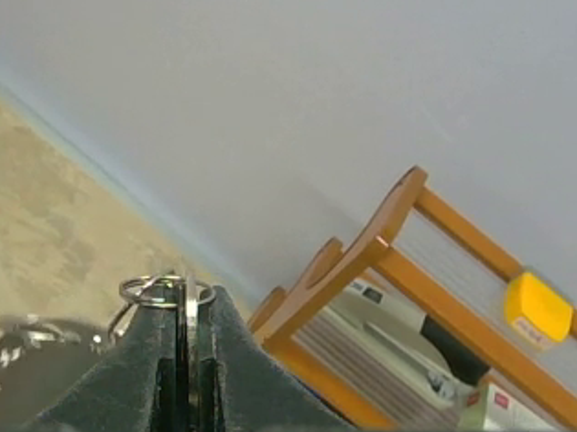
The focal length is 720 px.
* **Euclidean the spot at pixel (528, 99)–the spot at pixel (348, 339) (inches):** 9.6
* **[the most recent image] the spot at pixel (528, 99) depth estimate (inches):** 23.9
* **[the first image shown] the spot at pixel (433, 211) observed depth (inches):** 21.5
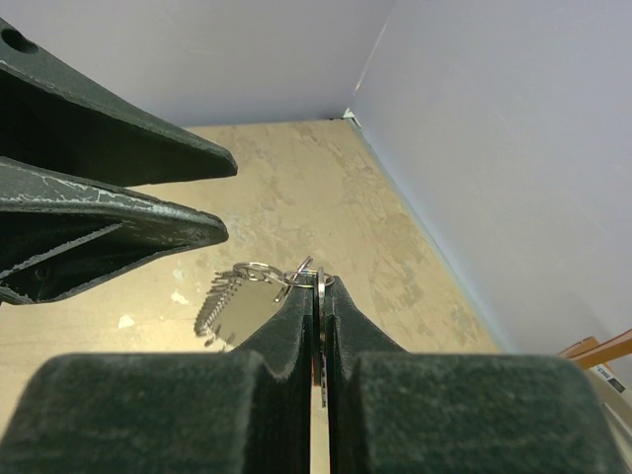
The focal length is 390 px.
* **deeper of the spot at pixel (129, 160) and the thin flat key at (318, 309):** spot at pixel (129, 160)
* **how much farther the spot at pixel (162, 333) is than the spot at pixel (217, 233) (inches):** 13.5
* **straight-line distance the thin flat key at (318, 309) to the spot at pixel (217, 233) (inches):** 2.3
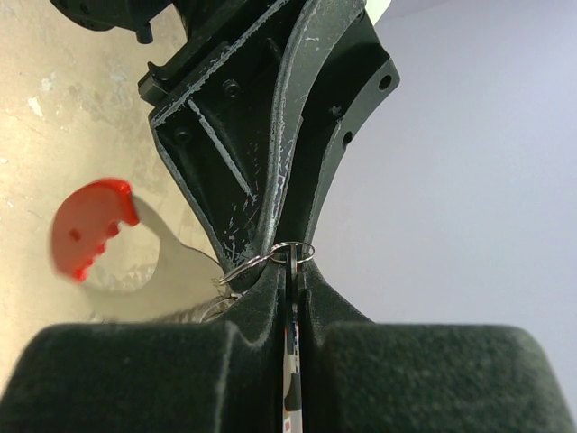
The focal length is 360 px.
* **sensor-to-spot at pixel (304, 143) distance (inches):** 6.5
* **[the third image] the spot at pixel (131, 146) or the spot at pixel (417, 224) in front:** spot at pixel (131, 146)
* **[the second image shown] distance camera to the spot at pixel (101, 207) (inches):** 4.8
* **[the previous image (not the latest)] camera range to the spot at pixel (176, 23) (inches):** 23.4
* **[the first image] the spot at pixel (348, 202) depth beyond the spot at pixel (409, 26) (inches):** 4.2
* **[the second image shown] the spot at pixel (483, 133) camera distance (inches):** 25.2
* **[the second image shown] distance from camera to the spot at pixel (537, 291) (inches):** 24.0
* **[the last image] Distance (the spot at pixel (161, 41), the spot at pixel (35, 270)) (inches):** 18.4
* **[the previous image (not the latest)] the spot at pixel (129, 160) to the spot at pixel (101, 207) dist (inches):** 1.7
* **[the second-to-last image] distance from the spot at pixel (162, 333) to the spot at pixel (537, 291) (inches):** 22.0
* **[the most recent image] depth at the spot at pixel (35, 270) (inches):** 18.0
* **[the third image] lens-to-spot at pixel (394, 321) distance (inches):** 26.8
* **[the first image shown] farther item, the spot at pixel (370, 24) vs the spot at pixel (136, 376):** spot at pixel (370, 24)
